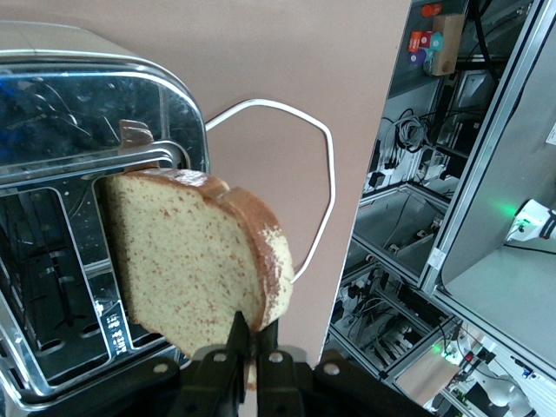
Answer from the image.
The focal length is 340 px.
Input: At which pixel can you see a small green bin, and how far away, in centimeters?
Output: I'd need a view that shows the small green bin, and this one doesn't.
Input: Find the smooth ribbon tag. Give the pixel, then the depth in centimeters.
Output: I can't answer that: there isn't a smooth ribbon tag in the photo.
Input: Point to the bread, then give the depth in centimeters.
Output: 191,252, 15.5 centimetres
